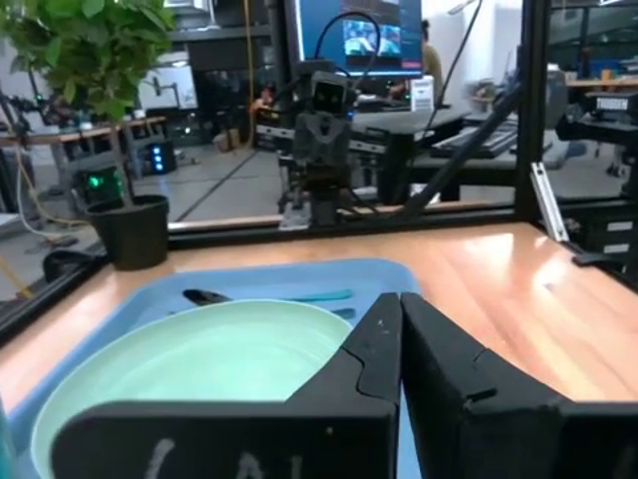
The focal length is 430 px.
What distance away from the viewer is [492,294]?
0.496 meters

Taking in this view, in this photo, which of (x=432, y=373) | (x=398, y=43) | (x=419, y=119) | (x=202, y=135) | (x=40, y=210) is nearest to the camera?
(x=432, y=373)

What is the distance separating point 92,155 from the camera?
503.6cm

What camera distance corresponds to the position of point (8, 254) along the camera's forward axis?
12.064ft

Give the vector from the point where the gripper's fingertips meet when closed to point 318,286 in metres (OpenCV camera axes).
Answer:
(-0.020, 0.042, 0.461)

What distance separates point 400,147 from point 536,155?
0.385 m

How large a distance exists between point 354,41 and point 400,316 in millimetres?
1251

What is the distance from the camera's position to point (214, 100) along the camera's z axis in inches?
218.66

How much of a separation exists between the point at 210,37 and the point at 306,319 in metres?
5.640

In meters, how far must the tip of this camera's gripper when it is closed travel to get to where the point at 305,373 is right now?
0.295

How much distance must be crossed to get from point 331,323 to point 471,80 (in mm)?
4660

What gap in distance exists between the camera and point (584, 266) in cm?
54.0

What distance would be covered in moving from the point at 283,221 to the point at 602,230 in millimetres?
580

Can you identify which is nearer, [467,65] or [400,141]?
[400,141]

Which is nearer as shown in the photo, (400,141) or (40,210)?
(400,141)

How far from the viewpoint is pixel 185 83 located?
5.385 meters

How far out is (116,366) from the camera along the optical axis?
0.399 m

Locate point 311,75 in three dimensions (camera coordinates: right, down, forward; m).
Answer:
(-0.009, -0.233, 0.615)

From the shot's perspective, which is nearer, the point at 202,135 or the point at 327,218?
the point at 327,218

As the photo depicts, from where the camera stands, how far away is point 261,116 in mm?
571

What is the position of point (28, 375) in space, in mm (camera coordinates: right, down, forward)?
(-282, 133, 444)

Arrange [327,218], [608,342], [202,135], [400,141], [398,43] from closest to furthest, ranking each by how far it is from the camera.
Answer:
[608,342]
[327,218]
[400,141]
[398,43]
[202,135]

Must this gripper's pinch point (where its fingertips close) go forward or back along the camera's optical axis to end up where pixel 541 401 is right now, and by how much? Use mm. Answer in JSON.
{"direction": "back", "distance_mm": 54}

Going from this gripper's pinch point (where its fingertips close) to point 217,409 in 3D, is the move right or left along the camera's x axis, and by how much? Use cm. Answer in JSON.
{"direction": "left", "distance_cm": 2.9}

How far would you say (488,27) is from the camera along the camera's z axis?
4.224m

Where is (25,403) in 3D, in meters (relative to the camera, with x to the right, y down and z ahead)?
(-0.232, 0.131, 0.361)

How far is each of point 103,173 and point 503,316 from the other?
512.6cm
